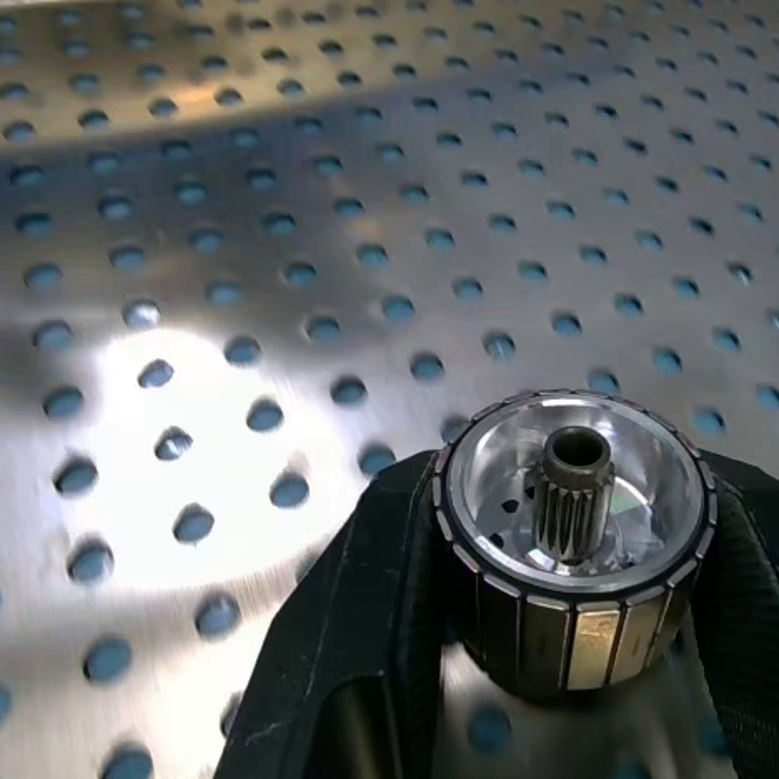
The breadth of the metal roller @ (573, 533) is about 3.2 cm.
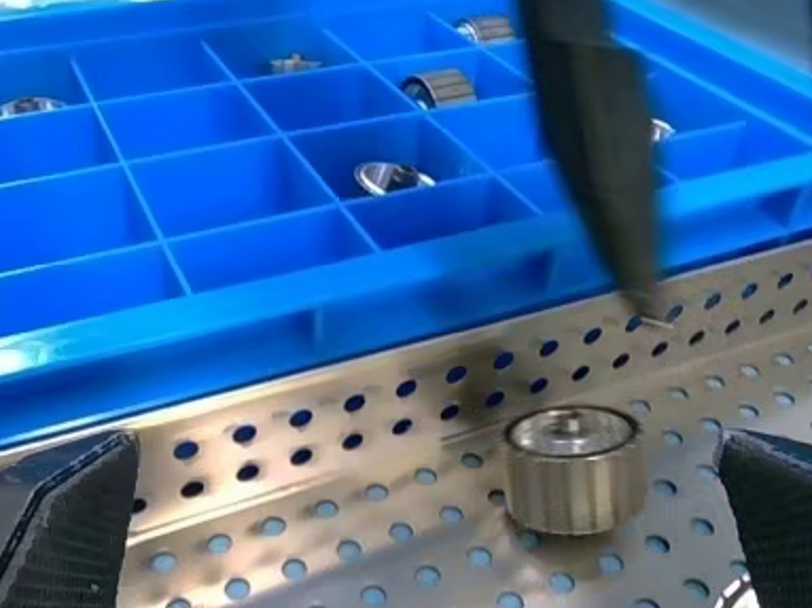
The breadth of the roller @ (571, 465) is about 3.3 cm.
